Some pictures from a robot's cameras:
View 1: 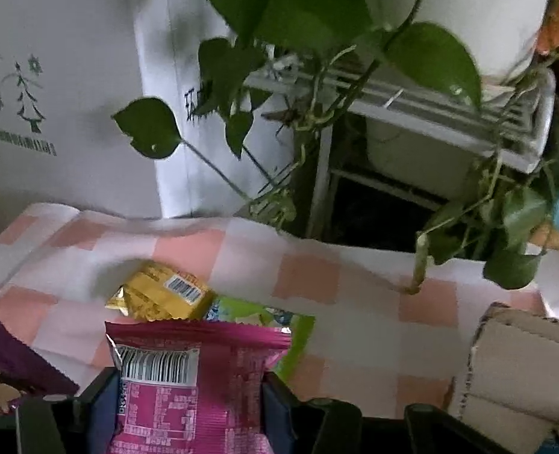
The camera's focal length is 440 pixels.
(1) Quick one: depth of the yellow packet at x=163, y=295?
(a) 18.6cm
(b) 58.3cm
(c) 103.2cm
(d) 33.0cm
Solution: d
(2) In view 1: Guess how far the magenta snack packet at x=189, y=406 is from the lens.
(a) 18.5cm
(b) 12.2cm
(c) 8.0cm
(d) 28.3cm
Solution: b
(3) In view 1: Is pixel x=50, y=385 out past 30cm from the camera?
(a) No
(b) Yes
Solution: a
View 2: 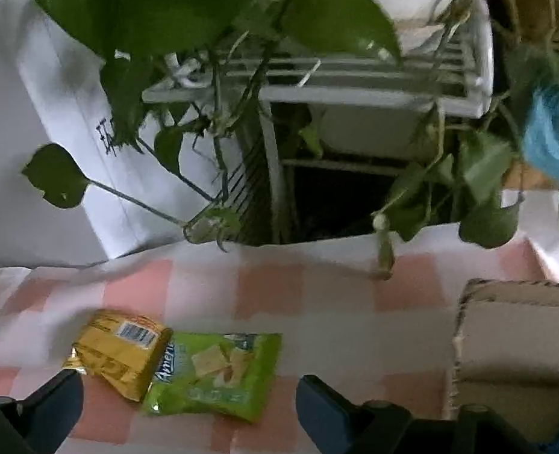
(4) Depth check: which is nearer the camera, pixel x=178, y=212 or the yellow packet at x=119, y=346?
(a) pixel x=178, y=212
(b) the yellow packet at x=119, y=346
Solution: b
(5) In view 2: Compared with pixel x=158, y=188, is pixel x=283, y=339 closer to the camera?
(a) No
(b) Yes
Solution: b
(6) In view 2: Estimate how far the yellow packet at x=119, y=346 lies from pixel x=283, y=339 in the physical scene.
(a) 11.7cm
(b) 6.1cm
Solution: a
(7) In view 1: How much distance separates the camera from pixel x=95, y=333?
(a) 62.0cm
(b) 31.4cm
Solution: b
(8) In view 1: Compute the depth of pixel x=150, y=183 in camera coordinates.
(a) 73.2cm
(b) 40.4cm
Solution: b
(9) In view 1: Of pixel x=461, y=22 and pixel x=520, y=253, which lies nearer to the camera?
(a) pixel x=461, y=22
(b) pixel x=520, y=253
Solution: a
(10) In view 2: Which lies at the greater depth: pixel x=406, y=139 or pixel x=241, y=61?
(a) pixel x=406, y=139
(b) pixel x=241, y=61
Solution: a
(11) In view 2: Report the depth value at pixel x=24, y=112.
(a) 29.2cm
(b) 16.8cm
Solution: a
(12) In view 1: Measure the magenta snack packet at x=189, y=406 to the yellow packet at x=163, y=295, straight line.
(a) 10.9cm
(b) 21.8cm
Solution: b
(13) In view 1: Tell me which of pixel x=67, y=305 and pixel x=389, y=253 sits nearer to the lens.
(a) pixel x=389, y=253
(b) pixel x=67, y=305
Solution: b
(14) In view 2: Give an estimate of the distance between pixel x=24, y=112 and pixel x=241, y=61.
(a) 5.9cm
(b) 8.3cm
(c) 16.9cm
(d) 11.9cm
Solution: c
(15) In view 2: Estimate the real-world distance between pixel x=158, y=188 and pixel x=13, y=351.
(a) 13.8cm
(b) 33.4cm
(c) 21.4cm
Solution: c
